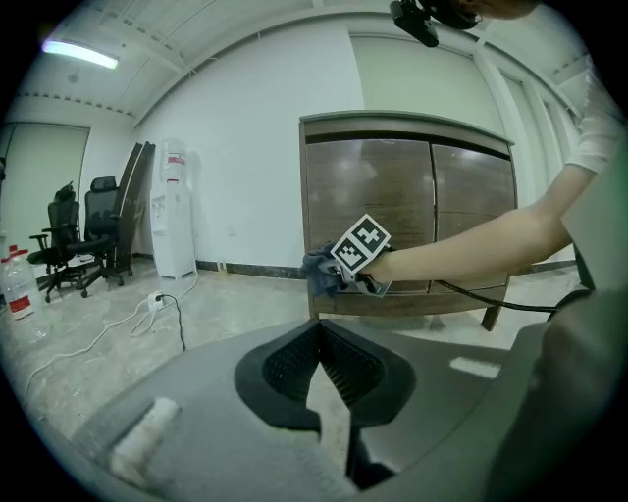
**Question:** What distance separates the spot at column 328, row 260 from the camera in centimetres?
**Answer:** It's roughly 37.4cm from the lens.

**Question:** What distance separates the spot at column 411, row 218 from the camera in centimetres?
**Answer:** It's roughly 35.9cm from the lens.

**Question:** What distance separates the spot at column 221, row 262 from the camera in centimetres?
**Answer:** It's roughly 117.1cm from the lens.

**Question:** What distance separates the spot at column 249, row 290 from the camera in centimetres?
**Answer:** It's roughly 88.5cm from the lens.

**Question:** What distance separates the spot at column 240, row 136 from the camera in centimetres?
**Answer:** It's roughly 94.3cm from the lens.

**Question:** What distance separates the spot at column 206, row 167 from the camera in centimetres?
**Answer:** It's roughly 104.7cm from the lens.

